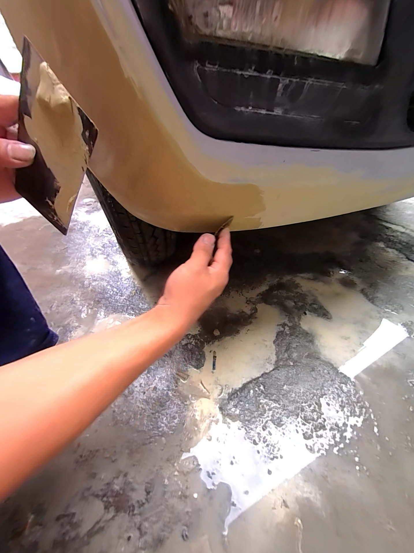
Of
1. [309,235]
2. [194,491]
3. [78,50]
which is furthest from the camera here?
[309,235]

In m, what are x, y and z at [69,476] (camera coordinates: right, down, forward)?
(-0.249, 0.361, 0.348)

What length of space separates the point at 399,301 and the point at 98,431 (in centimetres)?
89.0

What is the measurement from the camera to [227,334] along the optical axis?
542 millimetres

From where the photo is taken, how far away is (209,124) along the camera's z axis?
0.201 meters

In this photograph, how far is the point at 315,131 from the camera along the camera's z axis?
22.3cm

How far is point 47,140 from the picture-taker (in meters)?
0.174

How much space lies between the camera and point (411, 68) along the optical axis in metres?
0.207

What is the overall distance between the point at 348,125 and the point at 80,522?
27.20 inches

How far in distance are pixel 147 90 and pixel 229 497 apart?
55.5 cm

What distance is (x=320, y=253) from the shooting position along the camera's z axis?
2.665ft

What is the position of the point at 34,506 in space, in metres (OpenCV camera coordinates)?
(-0.290, 0.385, 0.322)

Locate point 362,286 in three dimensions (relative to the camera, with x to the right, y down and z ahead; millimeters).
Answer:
(535, 34, 660)

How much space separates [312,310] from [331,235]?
1.608ft

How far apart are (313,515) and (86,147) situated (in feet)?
1.874

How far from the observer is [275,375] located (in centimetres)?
45.1

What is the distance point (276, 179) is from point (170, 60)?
0.498ft

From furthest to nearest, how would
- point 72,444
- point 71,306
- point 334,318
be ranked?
point 71,306
point 334,318
point 72,444

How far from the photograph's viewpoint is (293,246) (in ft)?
2.794

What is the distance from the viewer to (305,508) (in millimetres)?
307

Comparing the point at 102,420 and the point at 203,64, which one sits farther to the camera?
the point at 102,420

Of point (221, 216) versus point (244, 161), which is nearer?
point (244, 161)

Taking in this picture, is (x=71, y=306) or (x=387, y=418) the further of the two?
(x=71, y=306)
